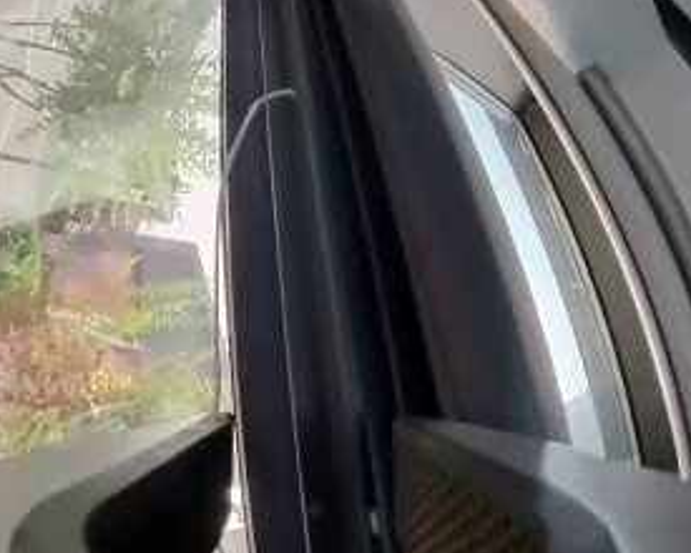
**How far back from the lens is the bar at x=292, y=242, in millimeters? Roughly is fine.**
120

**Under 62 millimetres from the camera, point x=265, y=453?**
nope

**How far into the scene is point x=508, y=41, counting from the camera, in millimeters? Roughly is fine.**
216

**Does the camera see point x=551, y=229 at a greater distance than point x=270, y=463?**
yep

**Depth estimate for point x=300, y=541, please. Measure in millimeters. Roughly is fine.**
103

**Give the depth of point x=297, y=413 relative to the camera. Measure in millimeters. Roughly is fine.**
110

